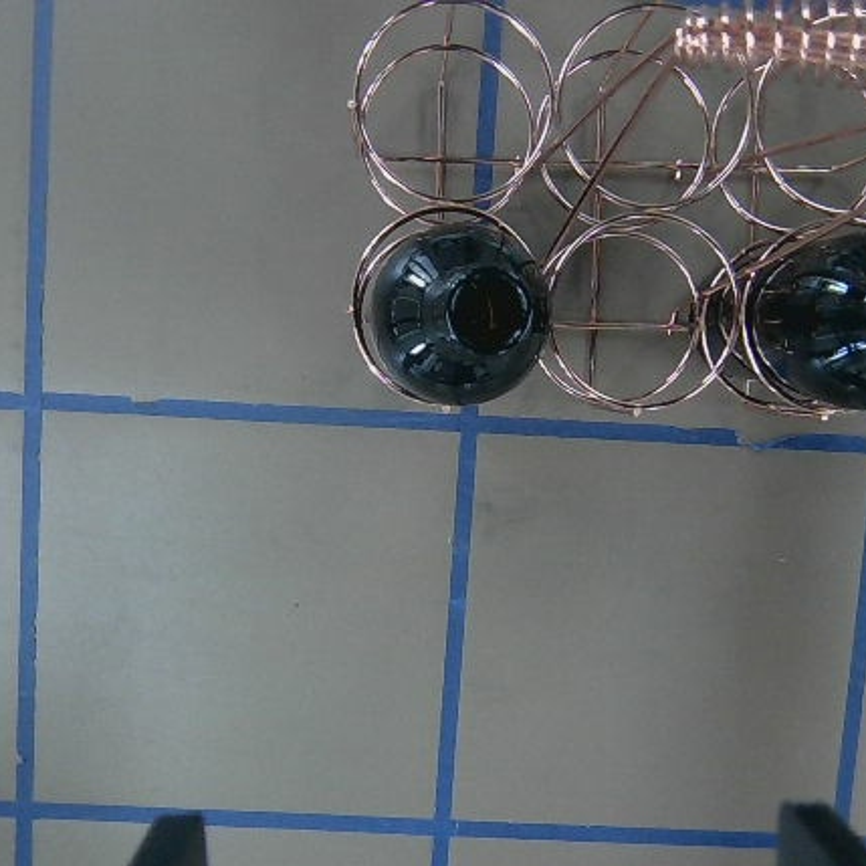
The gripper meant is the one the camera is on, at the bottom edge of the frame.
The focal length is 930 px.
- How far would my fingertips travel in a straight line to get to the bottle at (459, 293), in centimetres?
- around 16 cm
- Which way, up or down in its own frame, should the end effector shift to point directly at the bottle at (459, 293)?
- up
